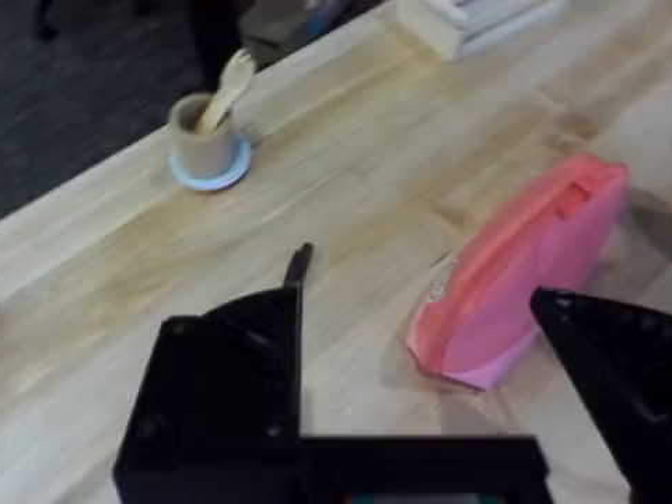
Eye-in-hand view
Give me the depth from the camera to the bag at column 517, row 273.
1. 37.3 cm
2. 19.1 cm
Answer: 1
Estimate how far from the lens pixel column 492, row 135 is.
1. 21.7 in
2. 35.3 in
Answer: 1
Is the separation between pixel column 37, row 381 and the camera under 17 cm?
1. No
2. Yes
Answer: 1
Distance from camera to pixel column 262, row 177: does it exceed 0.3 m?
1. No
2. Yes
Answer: 2
